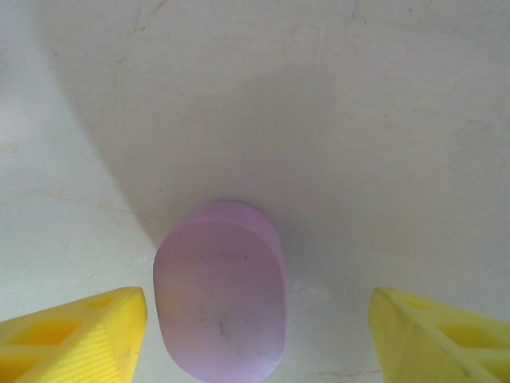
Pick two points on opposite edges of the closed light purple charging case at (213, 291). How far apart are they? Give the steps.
Actual size ~ 3.9 cm
Endpoints: (154, 291), (284, 291)
Size in pixels = 284 - 154 = 130 px
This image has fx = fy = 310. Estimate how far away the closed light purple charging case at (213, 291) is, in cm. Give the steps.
Depth = focal length * actual size / size in pixels = 310 * 3.9 / 130 = 9.3 cm
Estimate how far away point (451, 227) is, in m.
0.10
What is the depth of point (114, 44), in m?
0.10
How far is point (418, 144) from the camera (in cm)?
9.9
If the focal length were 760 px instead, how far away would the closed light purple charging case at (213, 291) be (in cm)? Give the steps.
Depth = focal length * actual size / size in pixels = 760 * 3.9 / 130 = 22.8 cm
